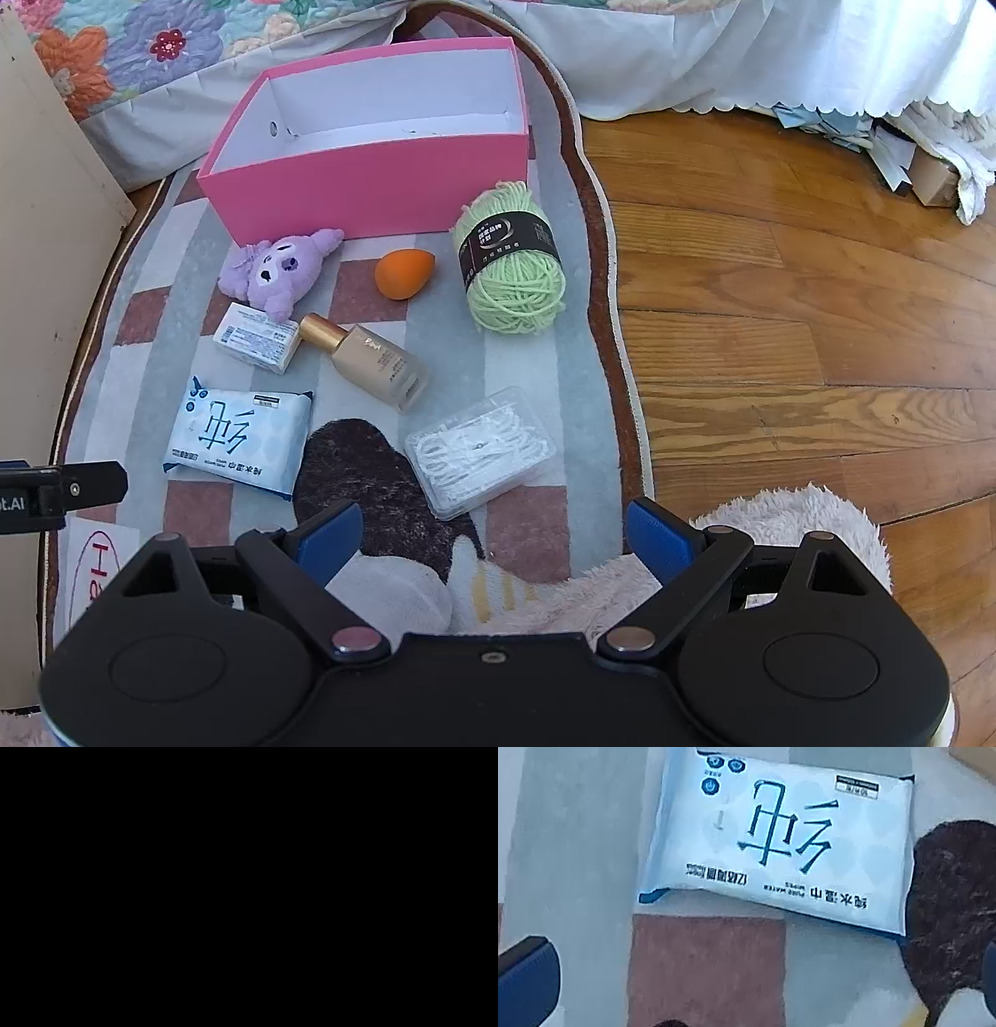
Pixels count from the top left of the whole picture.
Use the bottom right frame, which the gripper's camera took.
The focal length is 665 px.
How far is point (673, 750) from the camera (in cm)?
31.5
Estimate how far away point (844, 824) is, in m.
0.309
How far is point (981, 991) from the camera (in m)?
0.306
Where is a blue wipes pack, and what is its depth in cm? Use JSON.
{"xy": [779, 841], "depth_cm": 30.0}
